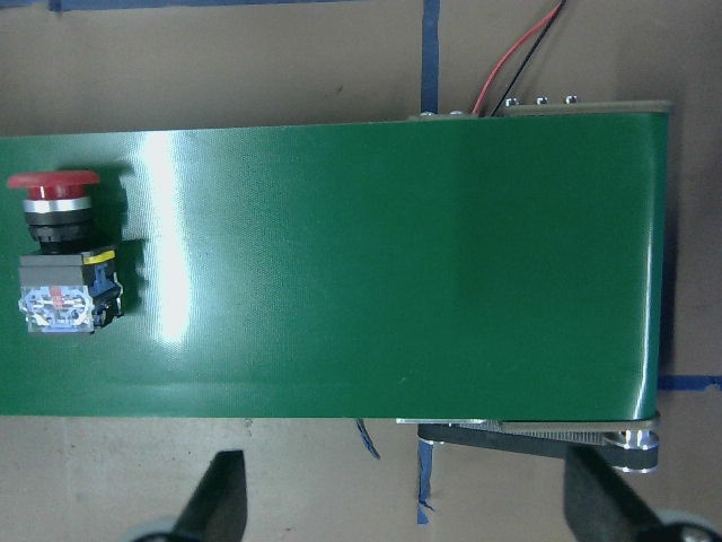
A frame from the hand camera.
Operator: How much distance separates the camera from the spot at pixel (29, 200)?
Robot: Seen from the camera, the spot at pixel (29, 200) lies at a depth of 25.2cm.
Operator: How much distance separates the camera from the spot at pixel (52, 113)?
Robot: Seen from the camera, the spot at pixel (52, 113) lies at a depth of 33.8cm.
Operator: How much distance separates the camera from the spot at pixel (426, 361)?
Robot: Seen from the camera, the spot at pixel (426, 361) lies at a depth of 26.9cm.
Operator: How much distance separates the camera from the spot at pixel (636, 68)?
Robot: Seen from the camera, the spot at pixel (636, 68) lies at a depth of 30.9cm.
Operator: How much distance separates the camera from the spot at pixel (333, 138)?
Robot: Seen from the camera, the spot at pixel (333, 138) lies at a depth of 26.0cm.
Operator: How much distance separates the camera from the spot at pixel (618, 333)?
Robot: Seen from the camera, the spot at pixel (618, 333) lies at a depth of 26.0cm.
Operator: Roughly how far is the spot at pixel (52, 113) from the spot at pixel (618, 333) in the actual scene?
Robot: The vector from the spot at pixel (52, 113) to the spot at pixel (618, 333) has a length of 36.2cm.
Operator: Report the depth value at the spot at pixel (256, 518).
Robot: From the viewpoint of this photo, the spot at pixel (256, 518) is 36.3cm away.
